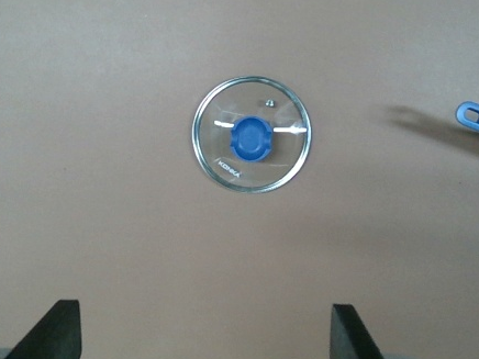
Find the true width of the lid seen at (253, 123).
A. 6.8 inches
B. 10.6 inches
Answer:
A
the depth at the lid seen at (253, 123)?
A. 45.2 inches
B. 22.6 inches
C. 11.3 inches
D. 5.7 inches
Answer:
B
